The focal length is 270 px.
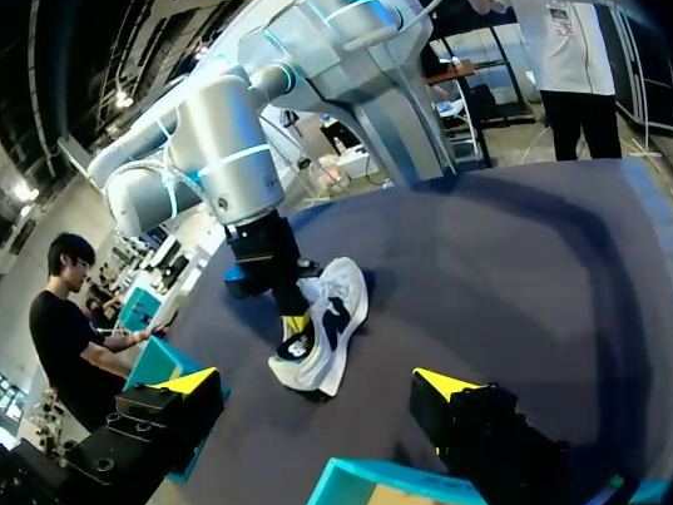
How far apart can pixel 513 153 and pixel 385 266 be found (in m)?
1.892

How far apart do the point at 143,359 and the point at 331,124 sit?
2.639 metres

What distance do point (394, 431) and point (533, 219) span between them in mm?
449

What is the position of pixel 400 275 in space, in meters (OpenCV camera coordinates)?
(0.126, 0.043, 0.512)

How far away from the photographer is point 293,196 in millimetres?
3332

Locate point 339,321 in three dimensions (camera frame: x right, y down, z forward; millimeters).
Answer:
(5, 119, 450)

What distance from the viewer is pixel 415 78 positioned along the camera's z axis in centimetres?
72.7

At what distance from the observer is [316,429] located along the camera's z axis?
0.371 meters

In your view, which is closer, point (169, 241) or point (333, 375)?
point (333, 375)

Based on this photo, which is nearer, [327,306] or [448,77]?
[327,306]

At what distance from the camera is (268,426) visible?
0.415 meters

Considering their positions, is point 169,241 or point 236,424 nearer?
point 236,424

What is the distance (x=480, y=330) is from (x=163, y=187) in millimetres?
512

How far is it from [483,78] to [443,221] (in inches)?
104.54

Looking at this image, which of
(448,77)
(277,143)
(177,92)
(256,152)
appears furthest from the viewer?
(277,143)

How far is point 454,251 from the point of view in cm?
47.5

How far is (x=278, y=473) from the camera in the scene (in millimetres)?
333

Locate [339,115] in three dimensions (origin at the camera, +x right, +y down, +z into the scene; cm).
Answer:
(1.7, -52.8, 92.8)

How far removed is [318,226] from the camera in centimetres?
81.4

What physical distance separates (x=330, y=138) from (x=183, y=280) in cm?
206.9

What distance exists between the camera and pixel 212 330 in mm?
757

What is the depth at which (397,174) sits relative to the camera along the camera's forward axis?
104.0 centimetres

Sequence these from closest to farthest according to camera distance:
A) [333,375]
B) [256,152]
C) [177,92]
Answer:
1. [256,152]
2. [333,375]
3. [177,92]
